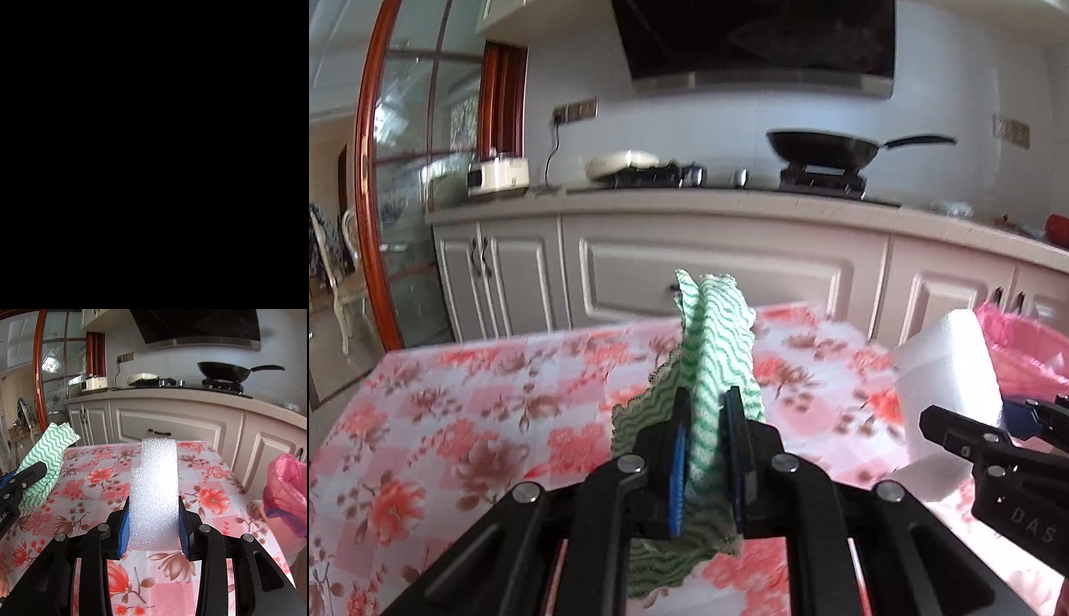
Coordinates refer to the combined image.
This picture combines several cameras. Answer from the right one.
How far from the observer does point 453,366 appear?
0.40 m

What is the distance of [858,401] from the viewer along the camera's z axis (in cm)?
33.8

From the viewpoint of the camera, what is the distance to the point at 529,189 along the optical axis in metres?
1.37

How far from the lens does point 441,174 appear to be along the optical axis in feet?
3.96

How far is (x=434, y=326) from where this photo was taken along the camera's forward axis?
132.2cm

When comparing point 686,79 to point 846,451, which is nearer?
point 846,451

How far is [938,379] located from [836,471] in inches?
5.99

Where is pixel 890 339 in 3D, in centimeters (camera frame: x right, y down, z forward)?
(39.5, 6.1, 59.1)

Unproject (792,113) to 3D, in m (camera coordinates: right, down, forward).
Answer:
(0.341, -0.658, 0.976)

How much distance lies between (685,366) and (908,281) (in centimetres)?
59.3

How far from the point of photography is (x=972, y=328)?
13.3 centimetres

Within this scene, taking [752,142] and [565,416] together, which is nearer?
[565,416]

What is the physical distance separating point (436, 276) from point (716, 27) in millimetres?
1558

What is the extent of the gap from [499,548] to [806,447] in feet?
0.93

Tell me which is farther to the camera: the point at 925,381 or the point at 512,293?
the point at 512,293

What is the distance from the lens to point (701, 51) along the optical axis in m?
0.88

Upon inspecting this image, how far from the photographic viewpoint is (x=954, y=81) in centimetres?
69.5
